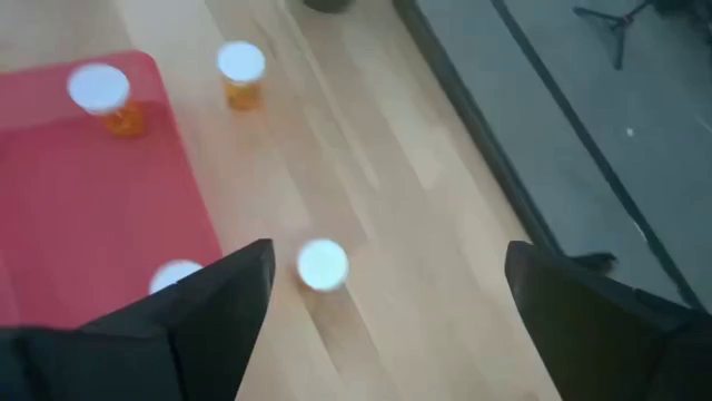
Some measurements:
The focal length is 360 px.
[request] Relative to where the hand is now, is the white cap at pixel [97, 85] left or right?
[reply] left
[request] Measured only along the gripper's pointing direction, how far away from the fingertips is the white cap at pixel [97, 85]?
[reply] about 23.4 centimetres
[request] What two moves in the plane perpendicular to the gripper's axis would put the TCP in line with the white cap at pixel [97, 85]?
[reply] 23.9 centimetres to the left / 3.9 centimetres up
